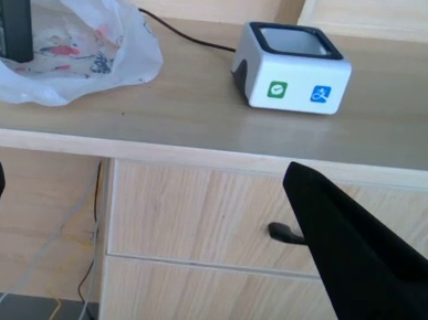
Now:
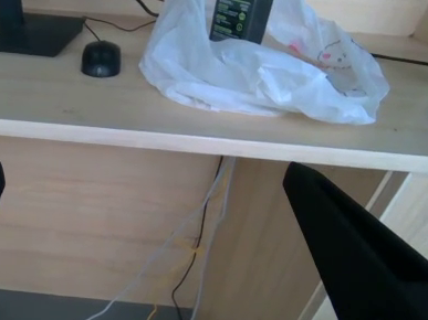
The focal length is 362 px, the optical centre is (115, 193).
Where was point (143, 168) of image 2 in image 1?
[28, 160]
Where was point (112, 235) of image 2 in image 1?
[13, 228]
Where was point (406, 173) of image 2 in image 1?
[111, 159]
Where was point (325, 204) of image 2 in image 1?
on the gripper
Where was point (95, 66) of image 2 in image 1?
out of view
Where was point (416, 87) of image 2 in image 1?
[210, 74]
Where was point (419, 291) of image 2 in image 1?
on the gripper
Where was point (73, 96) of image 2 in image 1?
out of view
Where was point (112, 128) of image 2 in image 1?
out of view
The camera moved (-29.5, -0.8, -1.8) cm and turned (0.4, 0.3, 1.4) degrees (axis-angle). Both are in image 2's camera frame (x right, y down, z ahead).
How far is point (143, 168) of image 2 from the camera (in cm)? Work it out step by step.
Same point in image 1: (28, 160)
Lens distortion: small
Without the rotation = (28, 160) rotated by (-0.4, -0.3, -1.4) degrees = (25, 165)
Disparity in x = 25 - 143 = -118 px
Pixels from centre = 25 - 115 = -90 px
Depth = (focal length * move right - pixels from centre * move ahead) / disparity = (362 * (-29.5) - (-90) * (-1.8)) / (-118) = (-10679 - 162) / (-118) = -10841 / (-118) = 91.9 cm
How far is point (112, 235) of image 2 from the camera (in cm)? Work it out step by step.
Same point in image 1: (13, 228)
Lens distortion: small
Without the rotation = (13, 228) rotated by (-0.4, -0.3, -1.4) degrees = (12, 233)
Disparity in x = 12 - 112 = -100 px
Pixels from centre = 12 - 115 = -103 px
Depth = (focal length * move right - pixels from centre * move ahead) / disparity = (362 * (-29.5) - (-103) * (-1.8)) / (-100) = (-10679 - 185.4) / (-100) = -10864.4 / (-100) = 108.6 cm
